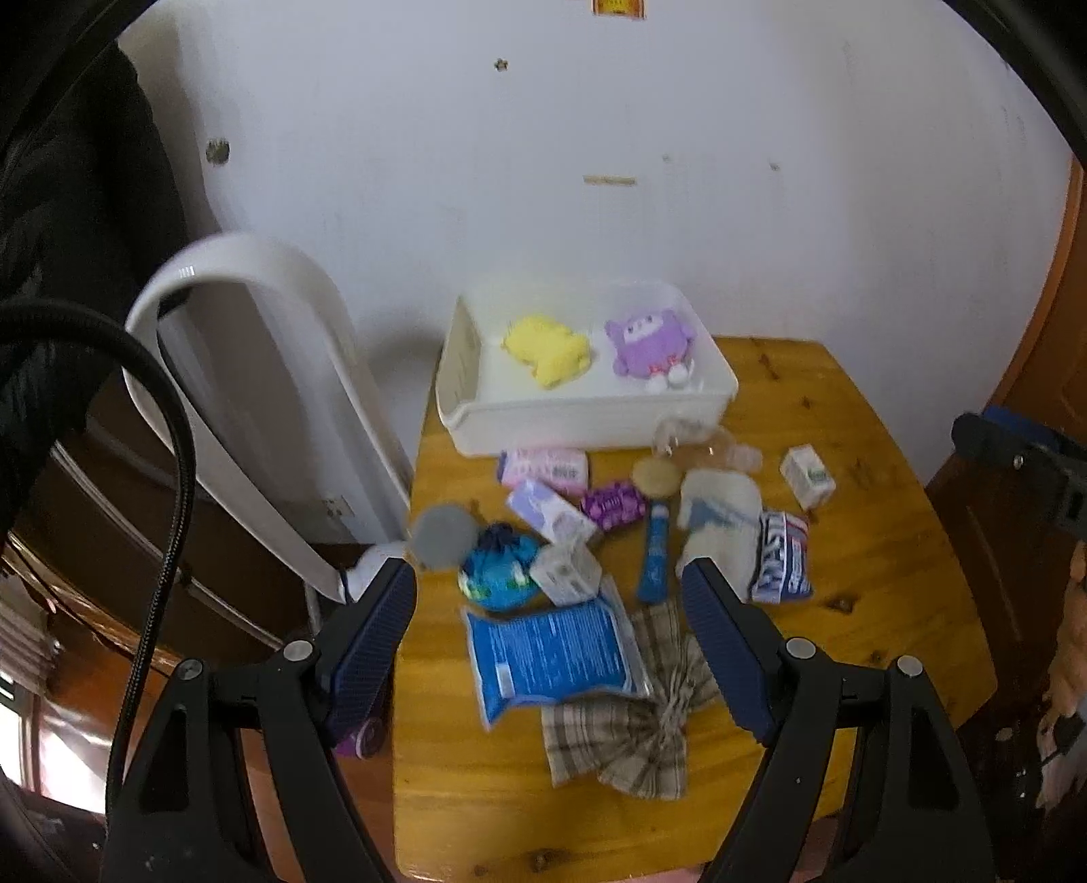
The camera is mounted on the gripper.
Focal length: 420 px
[request] is a 120 millimeters opening between the fingers wide enough for the yellow plush duck? Return JSON.
[reply] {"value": true}
[request] Is the blue packet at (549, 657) supposed to come closer to the camera or go farther from the camera to get to the yellow plush duck? Return JSON.
[reply] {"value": "farther"}
[request] Is the blue packet farther from the camera than the purple plush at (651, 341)? Answer farther if so, closer if not. Return JSON.
[reply] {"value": "closer"}
[request] Which way, up or down in the image, would the blue packet have to slide to end up at the purple plush? Return JSON.
[reply] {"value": "up"}
